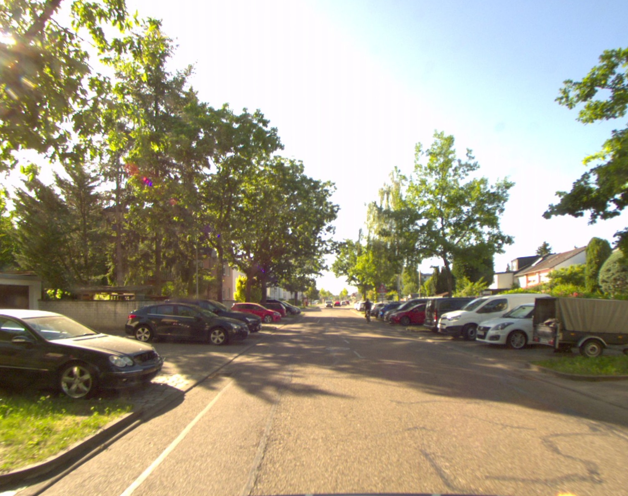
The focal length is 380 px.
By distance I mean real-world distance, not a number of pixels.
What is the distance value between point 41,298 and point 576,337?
22.5 metres

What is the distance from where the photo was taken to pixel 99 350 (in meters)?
6.30

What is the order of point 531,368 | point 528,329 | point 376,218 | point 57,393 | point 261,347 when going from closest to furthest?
point 57,393
point 531,368
point 528,329
point 261,347
point 376,218

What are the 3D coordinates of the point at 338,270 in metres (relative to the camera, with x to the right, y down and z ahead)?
(4.67, 4.51, 70.50)

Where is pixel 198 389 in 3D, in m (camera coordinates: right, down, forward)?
(-2.30, 2.82, 7.16)

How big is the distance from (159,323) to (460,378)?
10200mm

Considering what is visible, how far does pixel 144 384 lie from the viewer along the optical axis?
6282 mm

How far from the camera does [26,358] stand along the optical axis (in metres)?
5.72

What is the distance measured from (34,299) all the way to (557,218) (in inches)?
865

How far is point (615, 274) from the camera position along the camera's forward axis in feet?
75.1

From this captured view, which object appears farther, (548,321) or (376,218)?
(376,218)

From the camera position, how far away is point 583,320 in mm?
9843

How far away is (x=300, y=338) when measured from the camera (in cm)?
1651

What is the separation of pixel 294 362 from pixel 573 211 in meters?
7.83

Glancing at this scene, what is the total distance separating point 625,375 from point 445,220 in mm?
12399

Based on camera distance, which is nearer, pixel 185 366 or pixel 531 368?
pixel 531 368

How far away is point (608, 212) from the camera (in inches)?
362

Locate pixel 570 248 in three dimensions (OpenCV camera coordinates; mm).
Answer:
(35647, 321, 53056)

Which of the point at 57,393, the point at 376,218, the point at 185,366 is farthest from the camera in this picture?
the point at 376,218

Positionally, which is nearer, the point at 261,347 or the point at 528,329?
the point at 528,329

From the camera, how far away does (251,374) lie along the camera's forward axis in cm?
858

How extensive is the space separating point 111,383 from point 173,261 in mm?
17435

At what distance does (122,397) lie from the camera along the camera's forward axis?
5.72m
